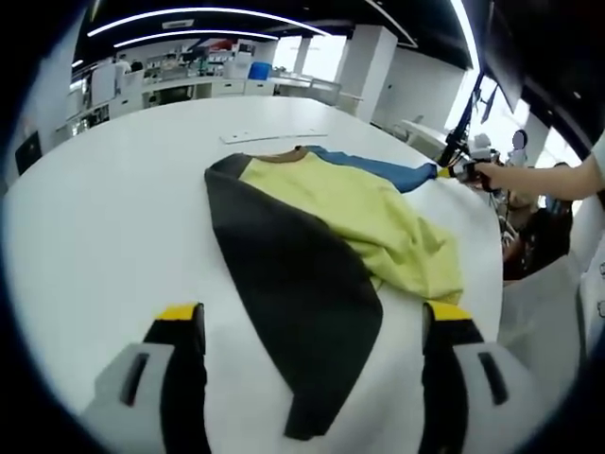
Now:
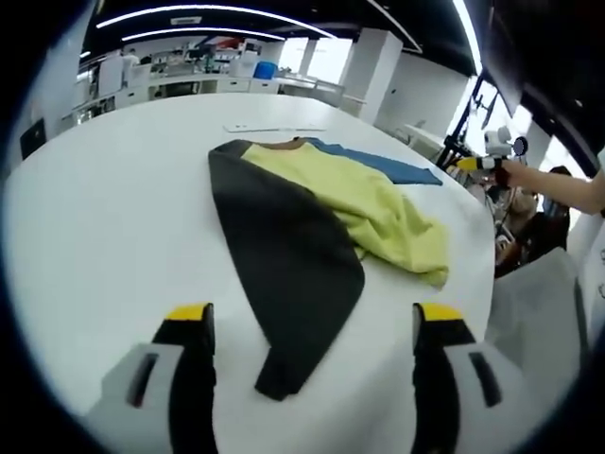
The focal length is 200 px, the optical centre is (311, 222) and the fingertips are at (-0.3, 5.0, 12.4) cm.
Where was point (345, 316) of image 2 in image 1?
[364, 358]
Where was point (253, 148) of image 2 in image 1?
[253, 164]
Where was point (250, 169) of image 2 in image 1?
[251, 195]
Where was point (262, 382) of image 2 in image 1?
[291, 429]
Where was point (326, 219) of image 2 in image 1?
[336, 243]
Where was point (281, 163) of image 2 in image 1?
[283, 178]
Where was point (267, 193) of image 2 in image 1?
[270, 220]
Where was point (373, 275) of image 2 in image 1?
[391, 306]
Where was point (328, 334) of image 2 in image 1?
[349, 380]
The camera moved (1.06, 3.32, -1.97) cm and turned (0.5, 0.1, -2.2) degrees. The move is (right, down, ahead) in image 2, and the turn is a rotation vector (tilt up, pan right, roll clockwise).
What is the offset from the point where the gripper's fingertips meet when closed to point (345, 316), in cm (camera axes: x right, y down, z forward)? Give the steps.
Same point in image 1: (364, 358)
Lens distortion: too large to triangulate
Depth by eye ≈ 15.0 cm
Right of the camera ≈ 2.8 cm
Down from the camera ≈ 7.8 cm
From the fingertips = (right, down, depth) − fingertips = (2.8, 7.8, 15.0) − (-0.3, 5.0, 12.4) = (3.1, 2.8, 2.6) cm
Would the fingertips close on that exact spot? no
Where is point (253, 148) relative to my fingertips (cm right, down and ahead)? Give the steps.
Same point in image 1: (253, 164)
Lens distortion: too large to triangulate
Depth by eye ≈ 30.8 cm
Right of the camera ≈ -9.7 cm
Down from the camera ≈ -12.2 cm
From the fingertips = (right, down, depth) − fingertips = (-9.7, -12.2, 30.8) − (-0.3, 5.0, 12.4) = (-9.4, -17.2, 18.4) cm
Would the fingertips close on that exact spot? no
